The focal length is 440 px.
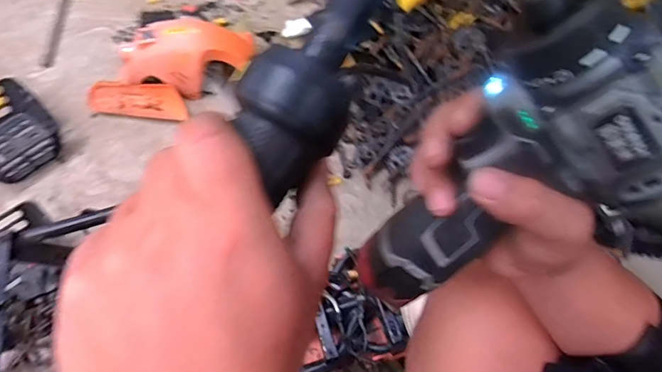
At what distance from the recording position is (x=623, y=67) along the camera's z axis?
0.551 feet

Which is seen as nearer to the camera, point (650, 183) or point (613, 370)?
point (650, 183)

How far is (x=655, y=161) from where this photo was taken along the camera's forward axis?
0.187 m

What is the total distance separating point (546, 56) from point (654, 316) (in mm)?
224

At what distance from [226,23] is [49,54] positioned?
0.698 meters

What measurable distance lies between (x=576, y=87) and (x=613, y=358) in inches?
8.51

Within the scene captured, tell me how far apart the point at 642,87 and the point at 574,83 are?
0.99 inches

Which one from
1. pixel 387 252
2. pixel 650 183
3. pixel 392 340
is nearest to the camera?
pixel 650 183

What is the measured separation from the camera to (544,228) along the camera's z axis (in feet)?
0.708

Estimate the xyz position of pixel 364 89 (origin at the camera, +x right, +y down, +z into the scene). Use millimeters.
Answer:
(115, -320, 1480)

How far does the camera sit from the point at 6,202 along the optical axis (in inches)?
53.96

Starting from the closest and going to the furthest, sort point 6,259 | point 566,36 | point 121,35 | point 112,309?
1. point 112,309
2. point 566,36
3. point 6,259
4. point 121,35

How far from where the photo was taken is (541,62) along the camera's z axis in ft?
0.599

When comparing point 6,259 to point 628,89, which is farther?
point 6,259

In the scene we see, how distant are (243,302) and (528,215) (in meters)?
0.144

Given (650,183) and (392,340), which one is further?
(392,340)

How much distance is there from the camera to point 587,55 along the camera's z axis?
17.0 cm

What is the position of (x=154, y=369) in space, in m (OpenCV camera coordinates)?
(-0.059, 0.062, 0.148)

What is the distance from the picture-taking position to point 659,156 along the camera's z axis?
0.606 feet

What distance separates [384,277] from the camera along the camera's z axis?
0.280 m

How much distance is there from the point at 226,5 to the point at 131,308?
6.632 ft

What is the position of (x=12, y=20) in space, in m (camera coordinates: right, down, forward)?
(-1.308, -0.676, 1.884)

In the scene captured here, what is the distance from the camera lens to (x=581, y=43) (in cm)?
16.9
